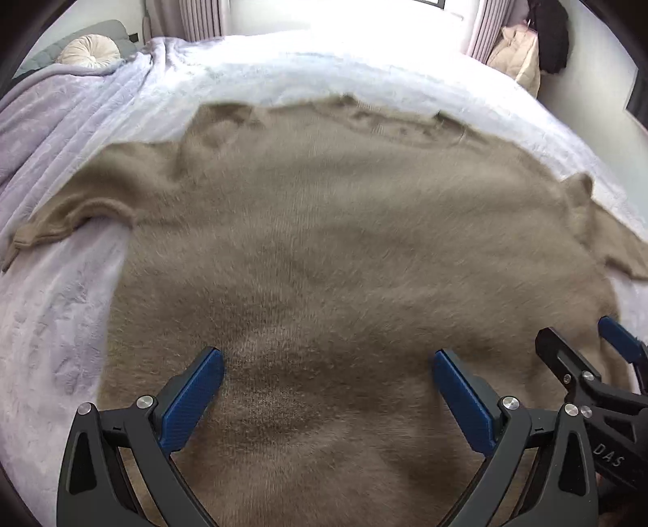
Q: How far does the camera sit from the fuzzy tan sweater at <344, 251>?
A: around 13.1 cm
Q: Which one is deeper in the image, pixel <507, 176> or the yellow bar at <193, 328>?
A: There isn't a yellow bar in this view.
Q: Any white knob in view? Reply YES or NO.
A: NO
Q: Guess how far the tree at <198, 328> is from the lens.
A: I can't tell, because I don't see any tree.
